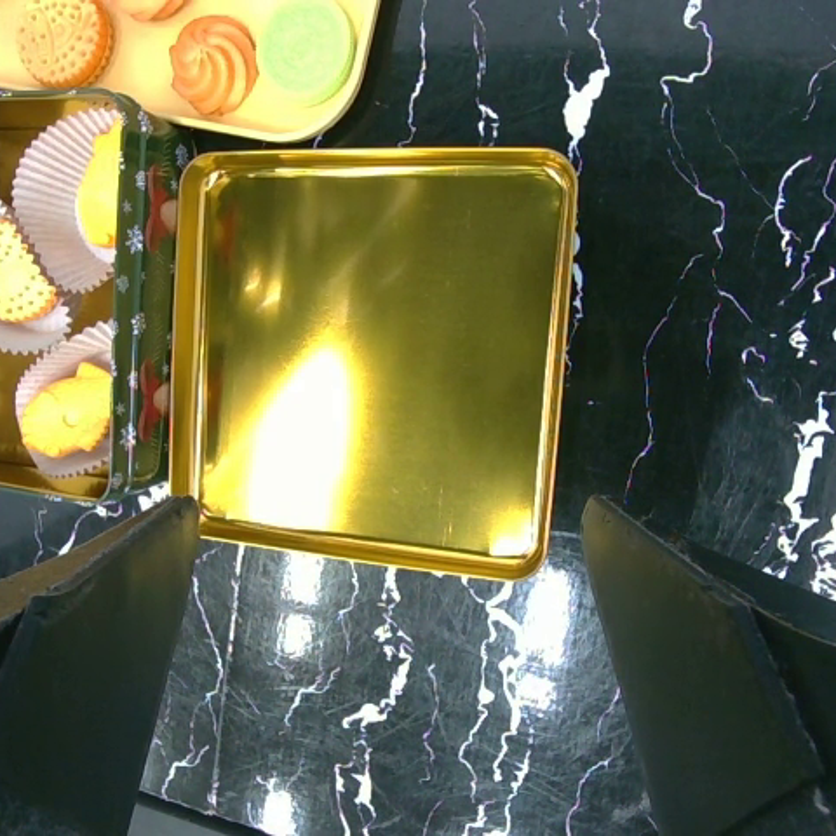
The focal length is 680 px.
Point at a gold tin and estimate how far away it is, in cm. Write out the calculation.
Pixel: (375, 296)
Opposite edges: (358, 558), (380, 150)
Apparent span = sqrt((380 - 358)^2 + (558 - 150)^2) = 409 px
Real span ≈ 17.7 cm
Distance = focal length * real span / apparent span = 680 * 17.7 / 409 = 29.4 cm
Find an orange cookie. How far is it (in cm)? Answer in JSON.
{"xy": [65, 35], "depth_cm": 31.2}
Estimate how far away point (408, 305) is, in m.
0.296
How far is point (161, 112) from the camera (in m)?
0.311
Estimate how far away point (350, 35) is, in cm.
28.1
